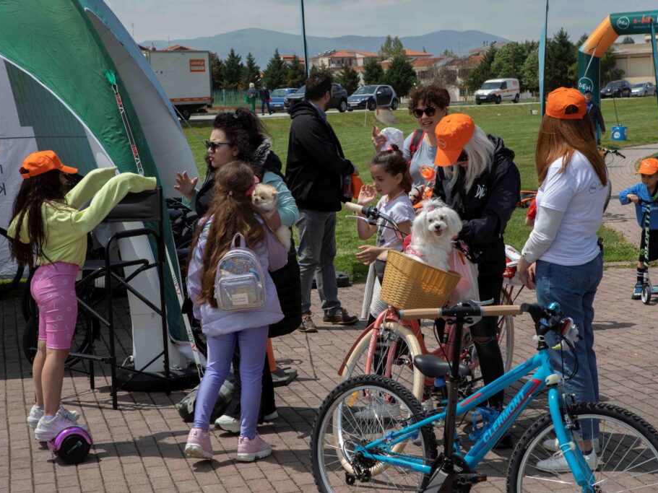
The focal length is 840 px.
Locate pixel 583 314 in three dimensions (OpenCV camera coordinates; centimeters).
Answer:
(139, 37, 458)

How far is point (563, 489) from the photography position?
3.93 m

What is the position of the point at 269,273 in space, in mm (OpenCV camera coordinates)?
(-365, 169, 5161)

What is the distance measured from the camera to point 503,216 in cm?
486

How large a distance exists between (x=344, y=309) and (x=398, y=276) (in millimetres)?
3821

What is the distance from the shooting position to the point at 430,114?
598 centimetres

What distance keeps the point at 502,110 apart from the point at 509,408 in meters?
47.6

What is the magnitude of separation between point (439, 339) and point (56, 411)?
2339mm

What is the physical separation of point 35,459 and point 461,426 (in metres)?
2.65

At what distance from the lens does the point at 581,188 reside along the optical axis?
4.37m

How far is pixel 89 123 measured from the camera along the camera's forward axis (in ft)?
20.8

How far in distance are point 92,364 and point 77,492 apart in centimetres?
186

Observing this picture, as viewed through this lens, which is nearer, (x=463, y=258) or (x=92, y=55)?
(x=463, y=258)

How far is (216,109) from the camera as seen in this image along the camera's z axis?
5985cm

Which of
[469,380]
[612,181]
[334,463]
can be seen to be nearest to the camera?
[334,463]

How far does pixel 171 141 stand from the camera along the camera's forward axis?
10706 mm

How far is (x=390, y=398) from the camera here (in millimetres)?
3935

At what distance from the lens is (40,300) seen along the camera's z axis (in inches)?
198

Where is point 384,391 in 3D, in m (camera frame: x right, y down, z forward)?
(0.26, 0.68, 3.92)

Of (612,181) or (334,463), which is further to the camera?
(612,181)

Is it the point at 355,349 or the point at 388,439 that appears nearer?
the point at 388,439

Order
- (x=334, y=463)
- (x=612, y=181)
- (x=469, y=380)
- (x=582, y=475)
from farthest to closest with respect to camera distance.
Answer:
(x=612, y=181), (x=469, y=380), (x=334, y=463), (x=582, y=475)

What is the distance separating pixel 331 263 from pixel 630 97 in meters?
58.8
